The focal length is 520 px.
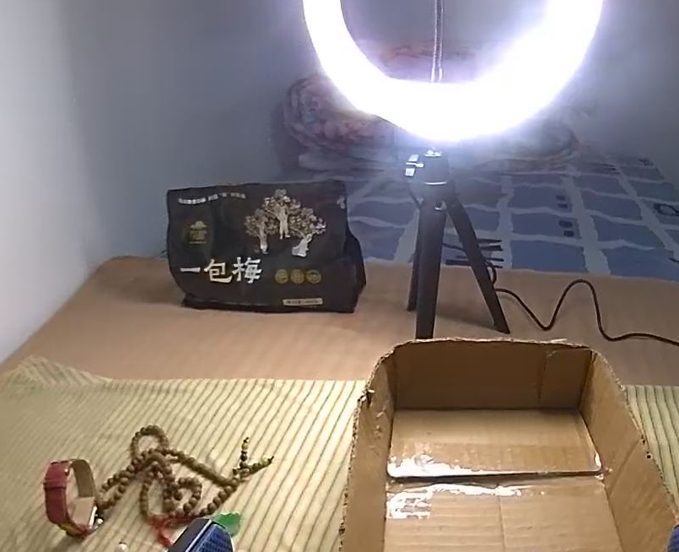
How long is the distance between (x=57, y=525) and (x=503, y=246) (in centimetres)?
67.8

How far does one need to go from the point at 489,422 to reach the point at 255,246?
0.339m

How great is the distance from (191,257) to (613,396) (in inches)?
19.35

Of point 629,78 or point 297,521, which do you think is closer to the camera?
point 297,521

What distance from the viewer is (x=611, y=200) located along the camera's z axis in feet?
3.213

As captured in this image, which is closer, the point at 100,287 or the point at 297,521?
the point at 297,521

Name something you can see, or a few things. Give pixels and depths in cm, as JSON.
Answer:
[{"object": "open cardboard box", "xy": [512, 393], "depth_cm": 38.7}]

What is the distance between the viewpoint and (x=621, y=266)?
667 mm

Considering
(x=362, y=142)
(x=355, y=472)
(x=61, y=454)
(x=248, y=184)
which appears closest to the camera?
(x=355, y=472)

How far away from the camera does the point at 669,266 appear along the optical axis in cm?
65.7

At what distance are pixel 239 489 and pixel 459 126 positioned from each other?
0.333m

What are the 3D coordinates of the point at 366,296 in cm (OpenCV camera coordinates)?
(3.2, 2.5, 62.2)

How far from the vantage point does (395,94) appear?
432 millimetres

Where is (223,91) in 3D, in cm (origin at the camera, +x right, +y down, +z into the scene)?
(-26.5, -40.4, 106.9)

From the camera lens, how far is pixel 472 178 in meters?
1.132

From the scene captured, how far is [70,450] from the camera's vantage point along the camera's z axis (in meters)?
0.414

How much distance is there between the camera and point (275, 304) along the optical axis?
1.985ft

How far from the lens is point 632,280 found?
23.50 inches
